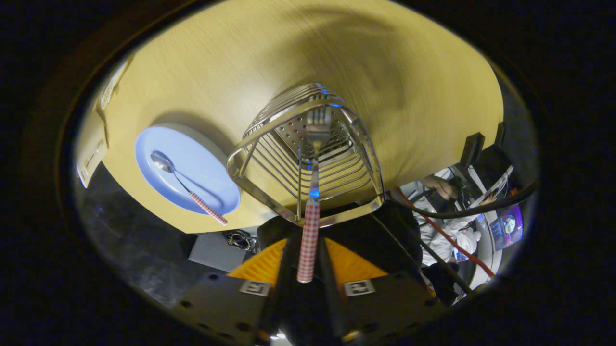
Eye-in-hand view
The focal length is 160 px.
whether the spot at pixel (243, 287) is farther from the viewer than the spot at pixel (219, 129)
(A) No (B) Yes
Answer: A
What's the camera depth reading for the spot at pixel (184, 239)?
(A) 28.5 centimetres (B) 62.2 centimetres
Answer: B
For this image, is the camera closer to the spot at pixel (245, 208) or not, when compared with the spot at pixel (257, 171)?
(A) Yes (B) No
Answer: B
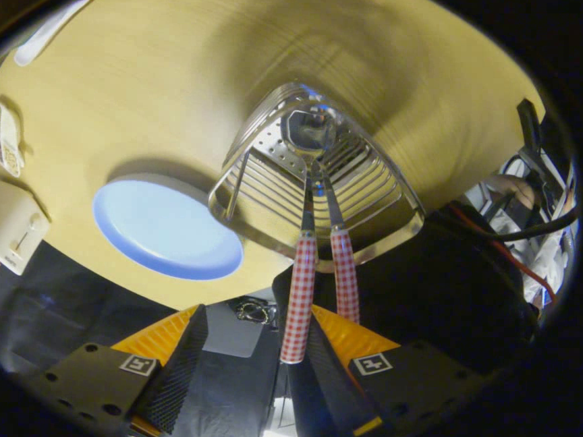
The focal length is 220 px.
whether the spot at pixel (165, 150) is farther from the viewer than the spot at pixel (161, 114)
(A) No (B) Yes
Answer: B
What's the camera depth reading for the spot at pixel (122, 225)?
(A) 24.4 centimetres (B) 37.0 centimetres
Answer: A
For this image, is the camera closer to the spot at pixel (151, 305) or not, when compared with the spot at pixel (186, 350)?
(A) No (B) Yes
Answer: A
